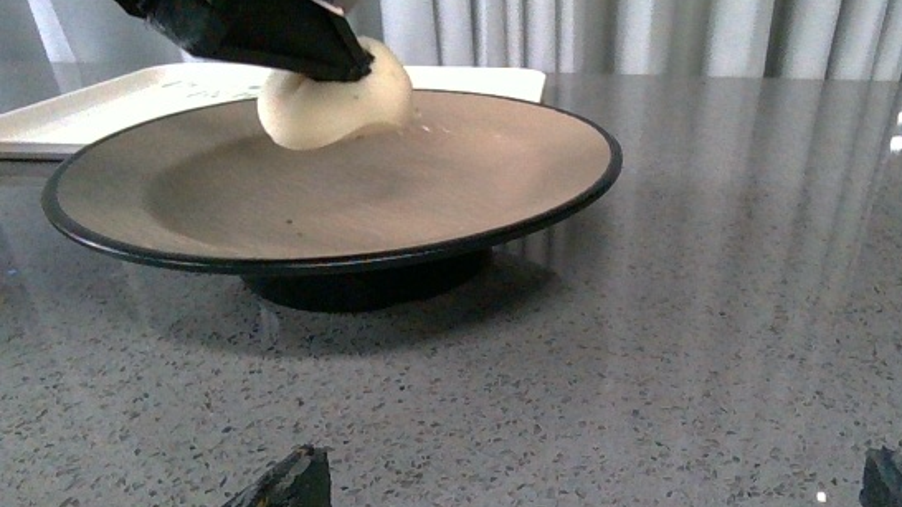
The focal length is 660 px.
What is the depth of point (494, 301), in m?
0.265
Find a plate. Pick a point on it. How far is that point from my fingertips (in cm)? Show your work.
Where the fingertips would meet: at (580, 467), depth ≈ 10.0 cm
Plate: at (189, 189), depth ≈ 28.2 cm
Ahead = object depth - fingertip depth = 28.2 - 10.0 = 18.2 cm
Right of the fingertips ≈ -15.4 cm
Down from the fingertips ≈ -7.9 cm
Straight-line distance = √(ahead² + right² + down²) = √(18.2² + (-15.4)² + (-7.9)²) = 25.1 cm
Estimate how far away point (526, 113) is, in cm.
33.9
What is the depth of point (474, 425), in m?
0.198
